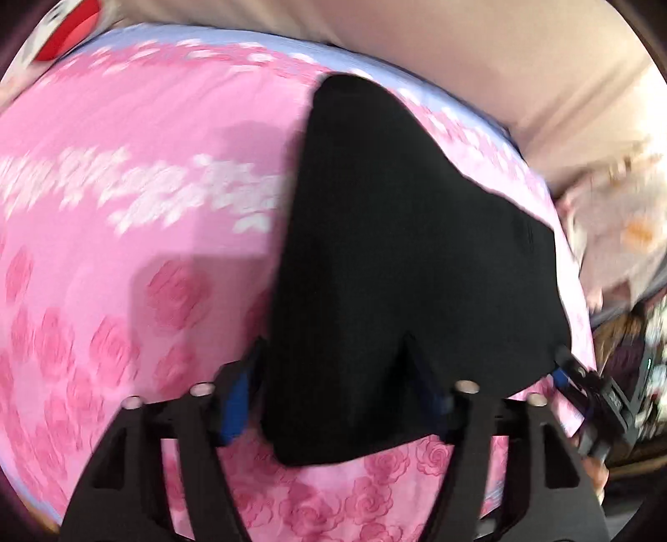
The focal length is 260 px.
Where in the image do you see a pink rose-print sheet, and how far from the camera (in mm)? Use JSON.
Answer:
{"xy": [125, 234], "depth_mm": 119}

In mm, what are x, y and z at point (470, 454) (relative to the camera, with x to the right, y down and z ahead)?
(34, 45, 45)

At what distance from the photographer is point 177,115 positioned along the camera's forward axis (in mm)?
168

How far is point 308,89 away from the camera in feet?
0.82

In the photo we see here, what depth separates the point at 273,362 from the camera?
108mm

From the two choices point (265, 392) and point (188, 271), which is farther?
point (188, 271)

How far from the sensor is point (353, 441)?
0.327 ft

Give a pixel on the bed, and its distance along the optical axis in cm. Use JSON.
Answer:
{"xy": [125, 267], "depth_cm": 11.2}

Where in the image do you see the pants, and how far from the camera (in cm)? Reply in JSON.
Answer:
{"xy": [409, 259], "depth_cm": 13.3}

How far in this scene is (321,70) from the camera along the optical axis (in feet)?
0.96

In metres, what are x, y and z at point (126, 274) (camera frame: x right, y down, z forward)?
(-0.116, 0.002, 0.111)

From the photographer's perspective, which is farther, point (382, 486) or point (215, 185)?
point (215, 185)

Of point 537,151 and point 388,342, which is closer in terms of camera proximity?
point 388,342

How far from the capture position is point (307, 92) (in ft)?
0.81

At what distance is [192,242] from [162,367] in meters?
0.07

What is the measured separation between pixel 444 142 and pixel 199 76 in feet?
1.13

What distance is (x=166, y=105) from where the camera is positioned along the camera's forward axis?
0.17 m

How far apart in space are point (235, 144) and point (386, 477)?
25.7cm

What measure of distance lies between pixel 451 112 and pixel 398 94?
0.452ft

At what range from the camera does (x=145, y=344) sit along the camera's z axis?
103 mm
